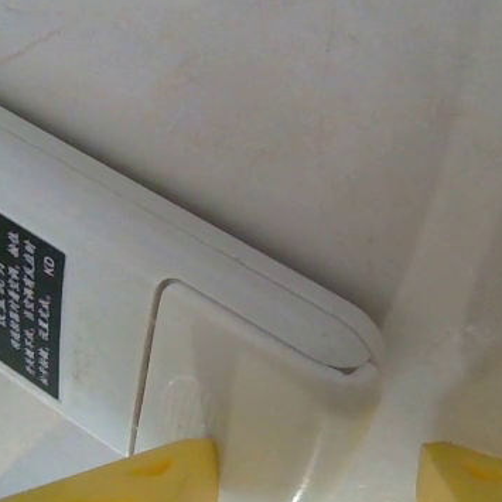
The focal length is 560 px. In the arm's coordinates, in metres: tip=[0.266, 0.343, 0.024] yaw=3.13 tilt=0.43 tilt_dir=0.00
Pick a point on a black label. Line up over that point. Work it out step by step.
Black label: at (21, 300)
Where the gripper would land: (319, 467)
Gap right in the image ≈ -0.052 m
Gap up in the image ≈ 0.024 m
Image right, in the arm's axes = (cos(yaw), sin(yaw)) = (cos(3.13), sin(3.13)) = (-1.000, 0.012)
Image up, in the arm's axes = (-sin(yaw), cos(yaw)) = (-0.012, -1.000)
Move = gap right * image right + gap up * image up = -0.052 * (-1.000, 0.012) + 0.024 * (-0.012, -1.000) = (0.052, -0.025) m
Goal = tip + move = (0.266, 0.343) + (0.052, -0.025) = (0.318, 0.318) m
Distance to move = sqrt(0.052^2 + (-0.025)^2) = 0.058 m
Lined up before the move (within 0.02 m)? 0.058 >= 0.02, so no
